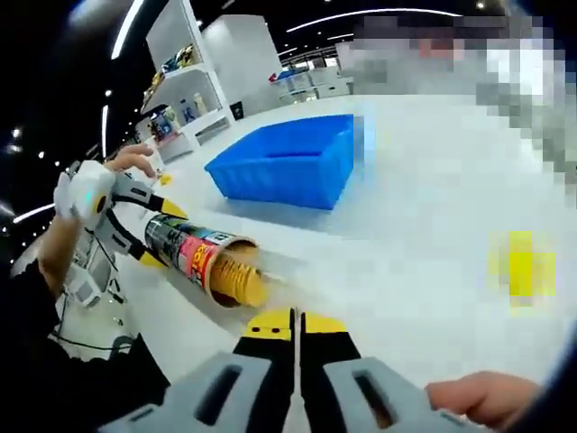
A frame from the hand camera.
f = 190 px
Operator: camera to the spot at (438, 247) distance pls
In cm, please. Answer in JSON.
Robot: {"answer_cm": 14.4}
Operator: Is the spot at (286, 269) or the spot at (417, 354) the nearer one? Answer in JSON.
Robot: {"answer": "spot at (417, 354)"}
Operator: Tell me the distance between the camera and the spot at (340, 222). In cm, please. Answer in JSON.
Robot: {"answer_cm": 21.1}
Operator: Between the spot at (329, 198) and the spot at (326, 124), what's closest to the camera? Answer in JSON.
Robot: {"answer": "spot at (329, 198)"}
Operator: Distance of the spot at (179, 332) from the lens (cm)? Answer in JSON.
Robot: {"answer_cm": 15.5}
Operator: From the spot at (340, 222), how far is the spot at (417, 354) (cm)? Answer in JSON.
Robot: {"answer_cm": 15.8}
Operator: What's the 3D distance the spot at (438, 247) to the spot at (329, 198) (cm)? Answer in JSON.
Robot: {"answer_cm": 13.4}
